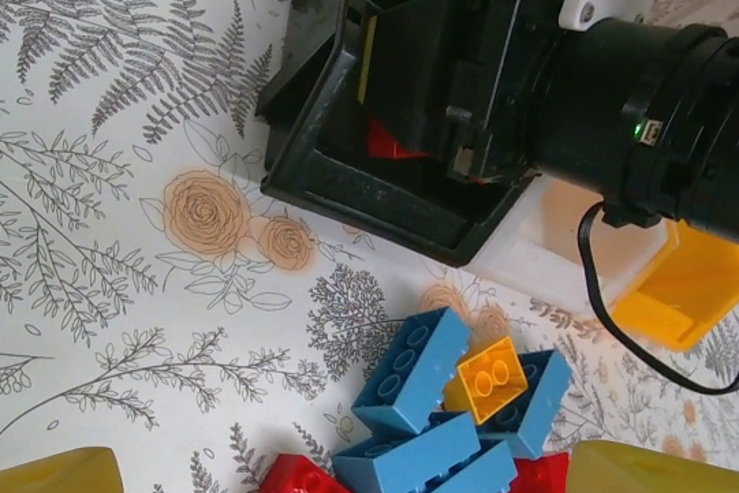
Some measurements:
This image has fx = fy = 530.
Query: How far are you from the blue brick near <395, 403>? Measure from the fingertips.
[a] 8.2 in
[b] 5.5 in
[c] 12.2 in
Result: [b]
Query: How far away from the fingertips is the orange-yellow brick near <489, 381>?
[a] 3.8 in
[b] 8.1 in
[c] 17.0 in
Result: [b]
